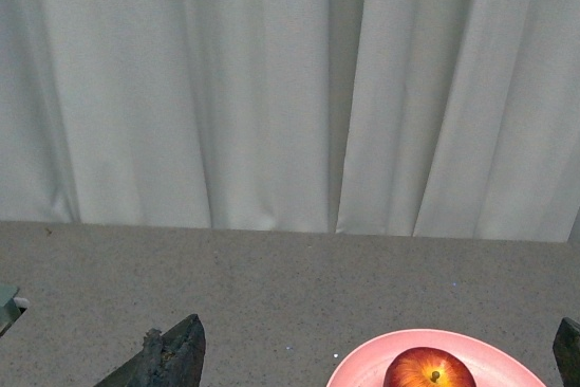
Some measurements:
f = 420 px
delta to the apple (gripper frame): Right 3 inches, down 8 inches, forward 7 inches
